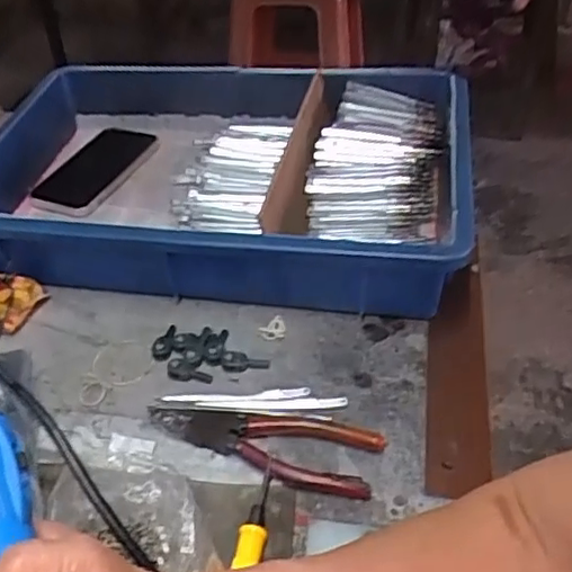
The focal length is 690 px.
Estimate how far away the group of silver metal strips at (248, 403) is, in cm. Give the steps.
Opposite edges: (153, 402), (348, 402)
Real size parallel to the image plane ≈ 13.8 cm
Size in the image = 348 - 153 = 195 px
Depth = focal length · real size / size in the image = 690 · 13.8 / 195 = 48.8 cm
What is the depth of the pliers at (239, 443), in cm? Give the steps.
Opposite edges: (149, 407), (382, 451)
Real size parallel to the image plane ≈ 15.6 cm
Size in the image = √((382 - 149)² + (451 - 407)²) = 237 px
Depth = focal length · real size / size in the image = 690 · 15.6 / 237 = 45.4 cm
